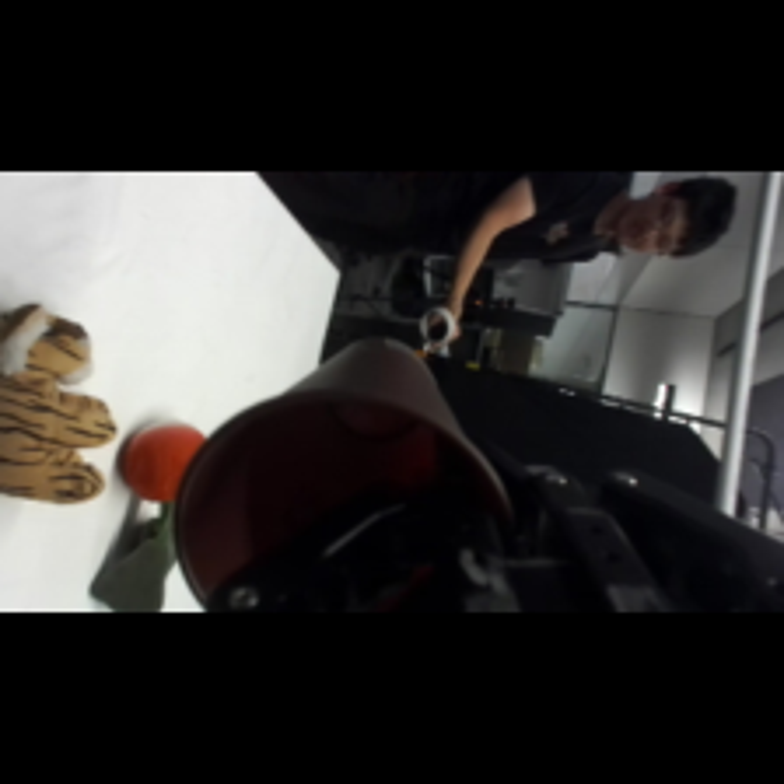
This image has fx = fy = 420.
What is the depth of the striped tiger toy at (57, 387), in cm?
28.4
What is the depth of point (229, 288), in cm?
50.5
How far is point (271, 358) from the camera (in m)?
0.618
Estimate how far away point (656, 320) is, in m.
3.831
